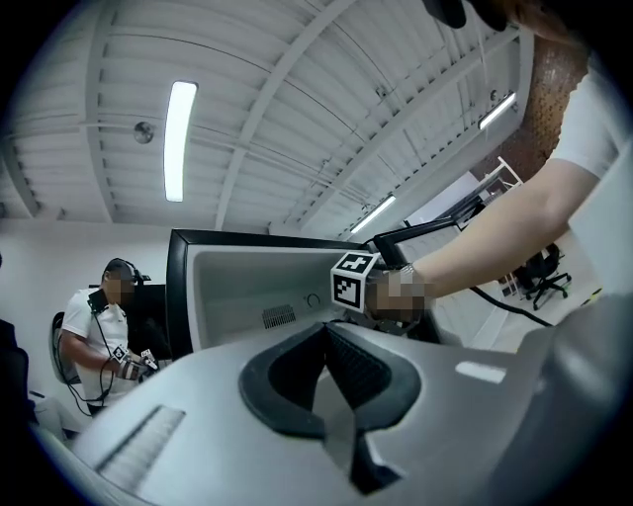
From where this photo was taken, how far away is point 280,208? -> About 249 centimetres from the camera.
Where along the depth axis is point 196,312, counting from the camera? -> It's about 12 centimetres away.
What's the distance from my viewpoint to point 265,276? -> Point 265,276 sits about 27 centimetres away.
whats closer to the camera point 406,124 or point 390,140 -> Closer: point 406,124
Could you estimate how far point 432,289 is from the camera? -> Roughly 18 centimetres from the viewpoint.
Checking: how far is point 402,172 from my camera right now? -> Around 262 centimetres.
